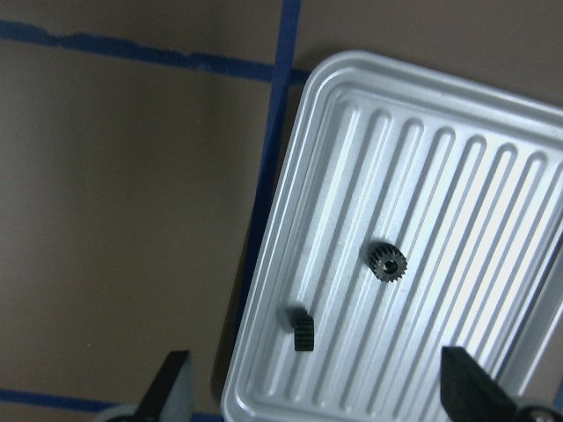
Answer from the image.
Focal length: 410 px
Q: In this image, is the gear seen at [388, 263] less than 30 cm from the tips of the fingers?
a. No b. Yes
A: b.
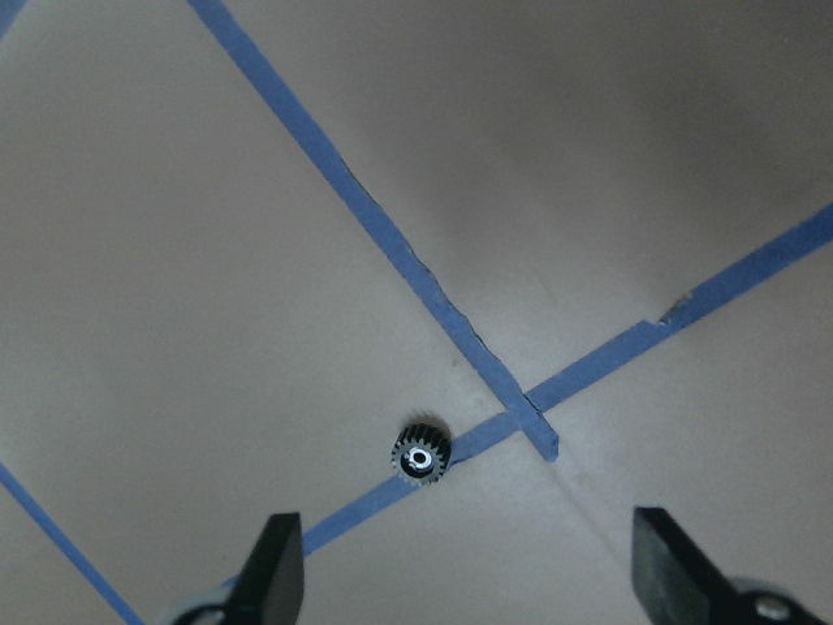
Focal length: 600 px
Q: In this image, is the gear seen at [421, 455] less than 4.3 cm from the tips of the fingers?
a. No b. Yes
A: a.
